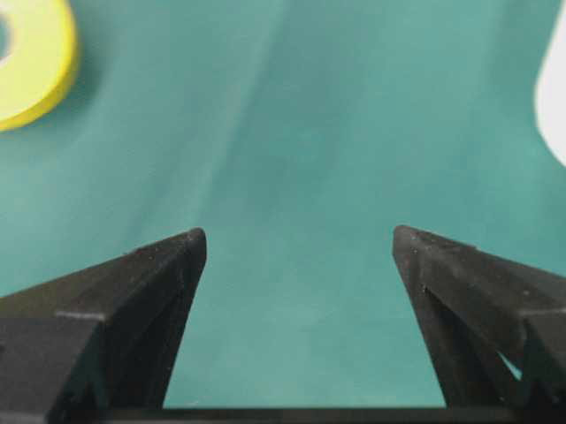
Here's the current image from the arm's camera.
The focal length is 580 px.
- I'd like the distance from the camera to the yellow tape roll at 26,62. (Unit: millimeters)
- 234 millimetres
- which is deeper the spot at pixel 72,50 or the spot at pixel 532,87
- The spot at pixel 532,87
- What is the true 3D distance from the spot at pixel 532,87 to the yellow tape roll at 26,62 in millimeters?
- 240 millimetres
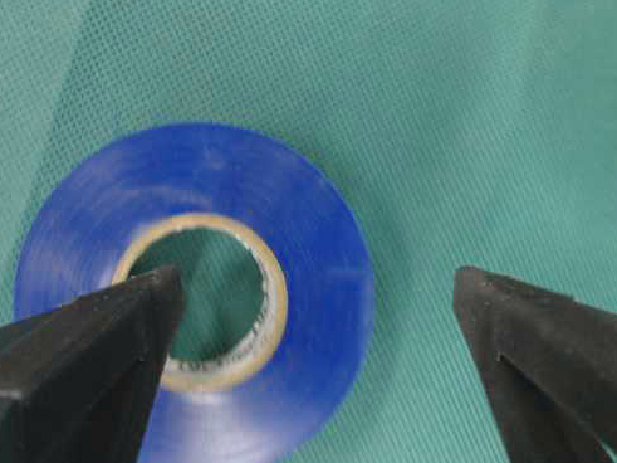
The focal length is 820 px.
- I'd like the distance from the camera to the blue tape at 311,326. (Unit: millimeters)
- 179 millimetres
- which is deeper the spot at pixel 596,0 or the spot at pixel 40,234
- The spot at pixel 596,0
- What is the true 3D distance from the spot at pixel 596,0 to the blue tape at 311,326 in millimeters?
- 110 millimetres
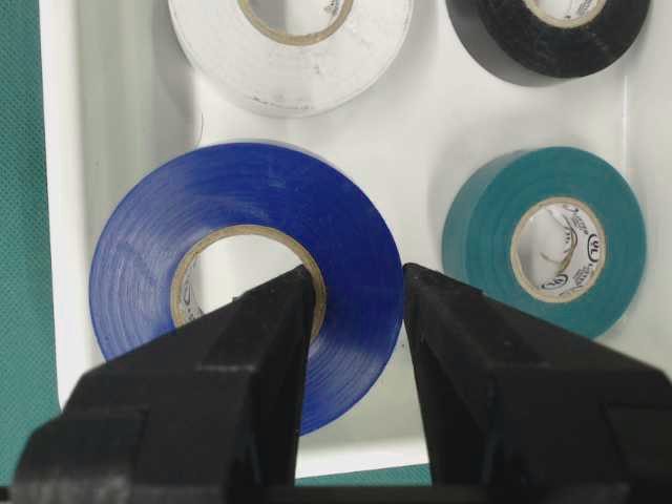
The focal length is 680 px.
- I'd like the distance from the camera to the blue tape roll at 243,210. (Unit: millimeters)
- 161 millimetres
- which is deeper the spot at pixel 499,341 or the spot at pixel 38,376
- The spot at pixel 38,376
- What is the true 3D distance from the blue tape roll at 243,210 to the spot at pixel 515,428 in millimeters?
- 97 millimetres
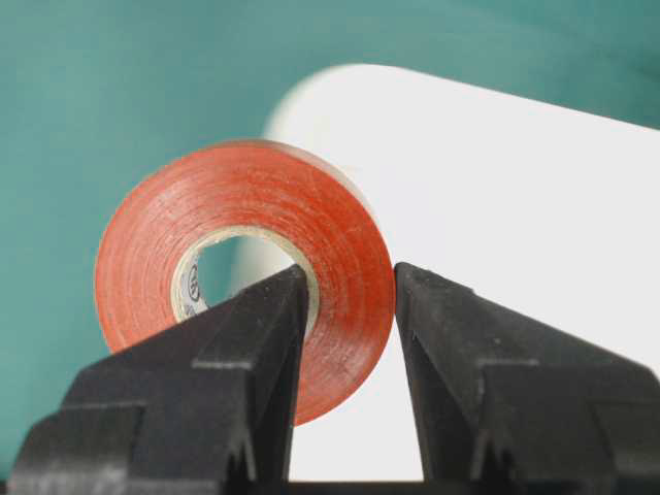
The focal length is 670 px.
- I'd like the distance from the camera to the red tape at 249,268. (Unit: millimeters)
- 246 millimetres
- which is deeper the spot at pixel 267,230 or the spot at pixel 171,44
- The spot at pixel 171,44
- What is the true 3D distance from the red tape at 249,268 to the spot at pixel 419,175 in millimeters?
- 78 millimetres
